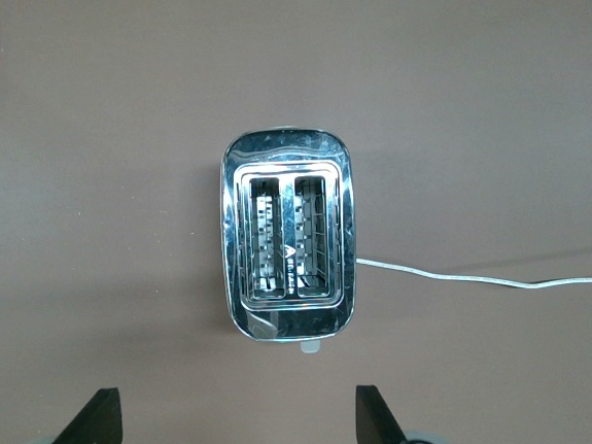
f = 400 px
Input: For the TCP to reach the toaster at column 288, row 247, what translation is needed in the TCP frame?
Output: 4.1 cm to the right, 2.6 cm up, 30.2 cm forward
